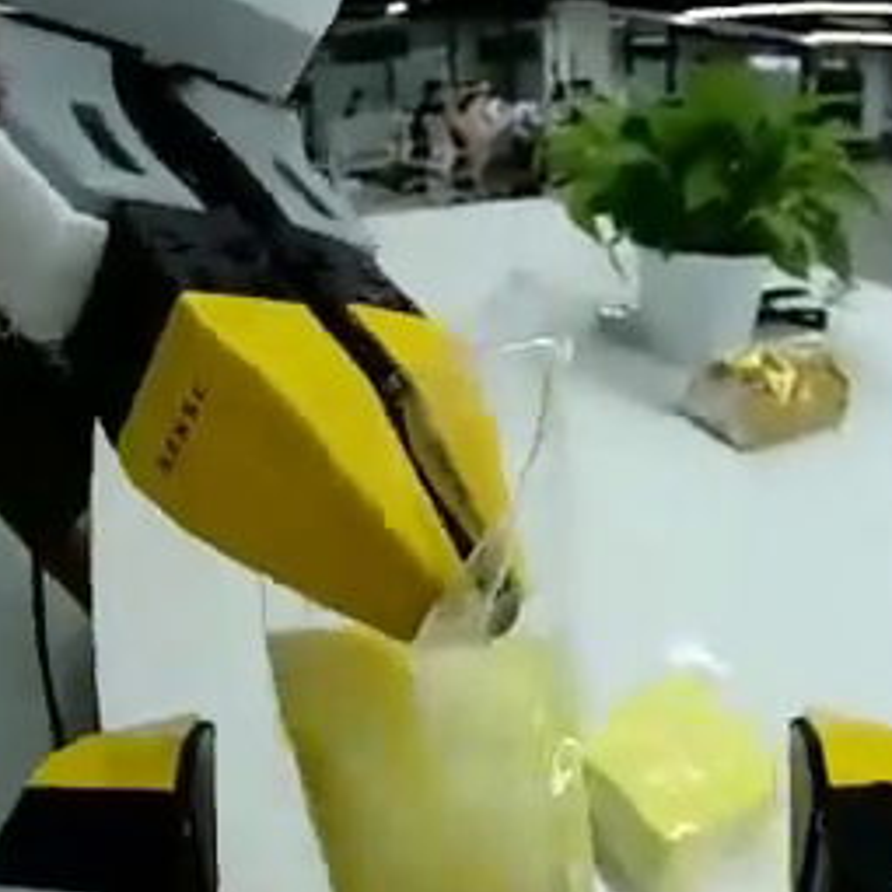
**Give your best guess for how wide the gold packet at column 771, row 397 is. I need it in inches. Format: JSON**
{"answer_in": 3.5}

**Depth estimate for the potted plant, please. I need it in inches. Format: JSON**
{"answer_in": 27.9}

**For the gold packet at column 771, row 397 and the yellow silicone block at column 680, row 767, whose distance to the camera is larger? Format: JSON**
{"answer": "gold packet"}

